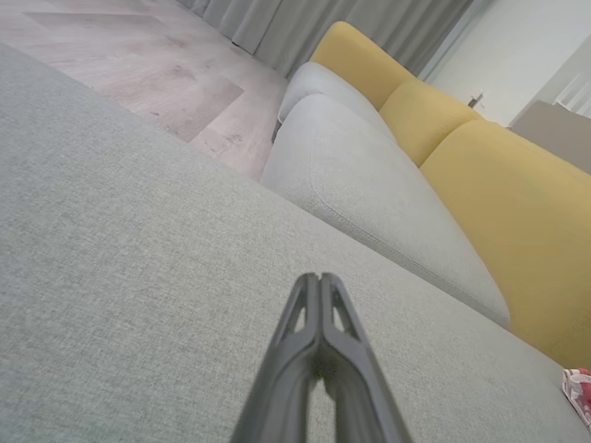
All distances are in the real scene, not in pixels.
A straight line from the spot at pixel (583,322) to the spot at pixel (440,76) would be 264.8 centimetres long.
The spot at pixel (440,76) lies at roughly 288.6 centimetres from the camera.
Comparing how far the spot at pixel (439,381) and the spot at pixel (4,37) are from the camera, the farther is the spot at pixel (4,37).
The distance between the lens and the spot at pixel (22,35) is 120.2 centimetres.
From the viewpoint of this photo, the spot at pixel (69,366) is 15.2 centimetres away.
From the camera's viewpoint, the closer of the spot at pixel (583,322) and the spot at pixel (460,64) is the spot at pixel (583,322).
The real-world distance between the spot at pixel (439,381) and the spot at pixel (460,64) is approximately 290.6 centimetres.
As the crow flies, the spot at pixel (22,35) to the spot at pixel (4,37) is 7.8 centimetres.
